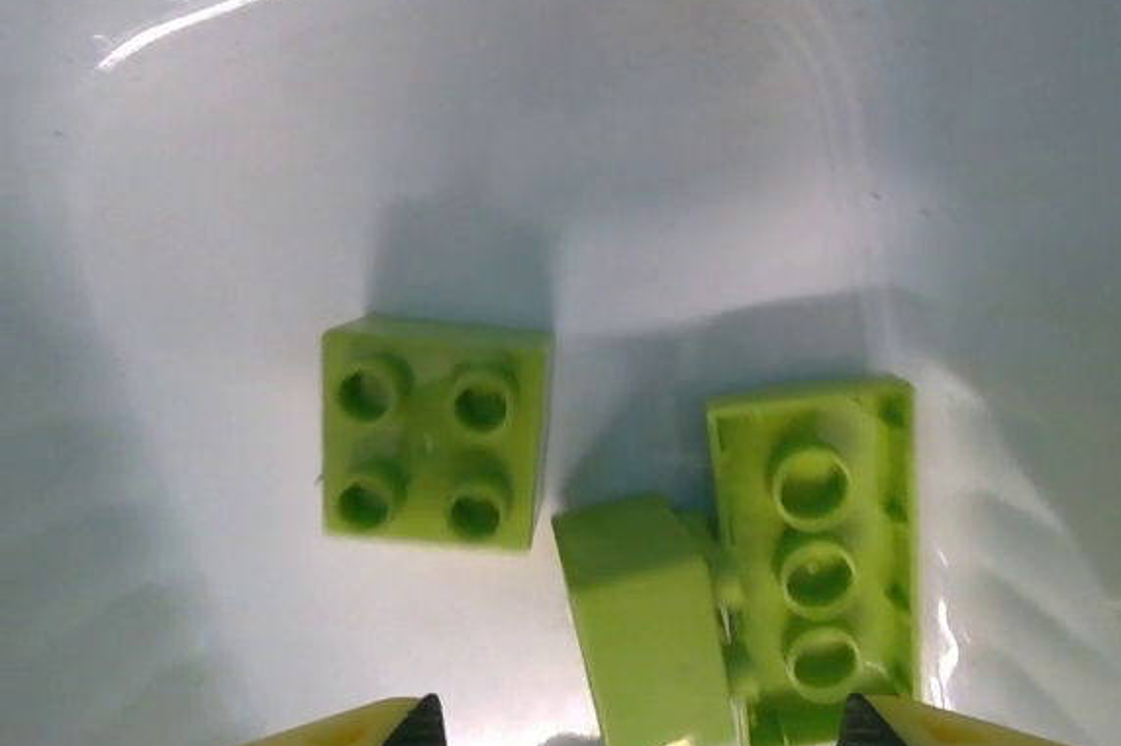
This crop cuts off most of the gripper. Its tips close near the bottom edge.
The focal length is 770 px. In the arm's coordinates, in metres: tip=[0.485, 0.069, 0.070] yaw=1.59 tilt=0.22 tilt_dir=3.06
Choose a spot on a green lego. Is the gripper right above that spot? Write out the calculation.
Green lego: at (434, 408)
Spot straight below the gripper: (637, 661)
Offset right in the image ≈ -0.029 m
Offset up in the image ≈ 0.036 m
Image right, in the arm's axes = (cos(yaw), sin(yaw)) = (cos(1.59), sin(1.59)) = (-0.019, 1.000)
Image up, in the arm's axes = (-sin(yaw), cos(yaw)) = (-1.000, -0.019)
Move = offset right × image right + offset up × image up = -0.029 × (-0.019, 1.000) + 0.036 × (-1.000, -0.019) = (-0.035, -0.030) m
Goal = tip + move = (0.485, 0.069) + (-0.035, -0.030) = (0.450, 0.039) m
Length of the move = √((-0.035)² + (-0.030)²) = 0.046 m
Lined up (within 0.02 m)? 0.046 ≥ 0.02, so no
